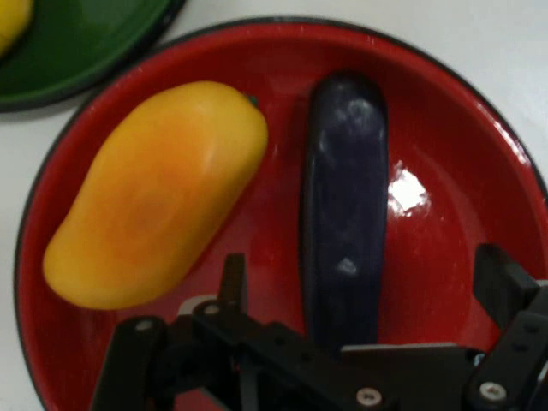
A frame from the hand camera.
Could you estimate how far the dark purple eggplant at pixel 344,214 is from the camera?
21.9cm.
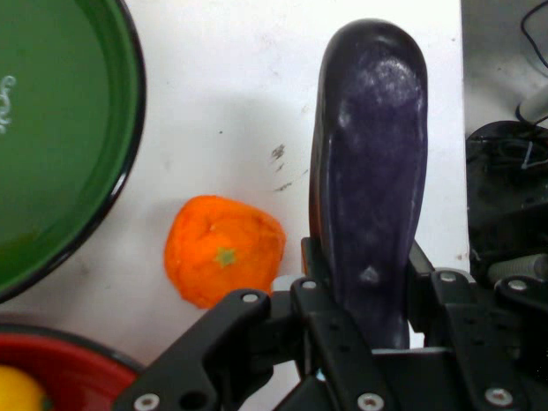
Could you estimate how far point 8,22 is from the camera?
27.6cm.
